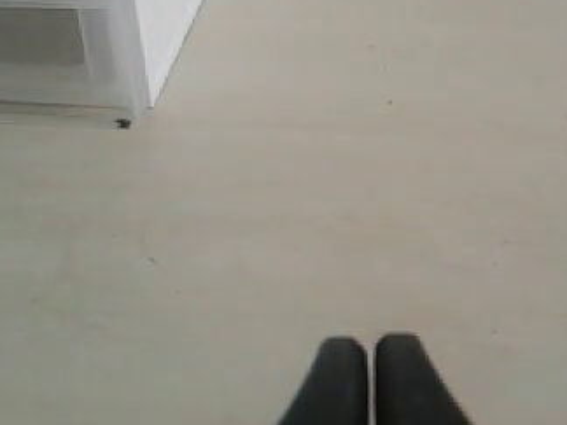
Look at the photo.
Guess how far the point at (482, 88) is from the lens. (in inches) 19.7
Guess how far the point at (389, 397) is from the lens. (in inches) 3.8
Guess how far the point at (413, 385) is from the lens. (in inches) 3.9
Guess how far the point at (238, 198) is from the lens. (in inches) 16.8
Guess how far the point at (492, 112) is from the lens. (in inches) 18.9
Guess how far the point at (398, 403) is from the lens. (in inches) 3.8
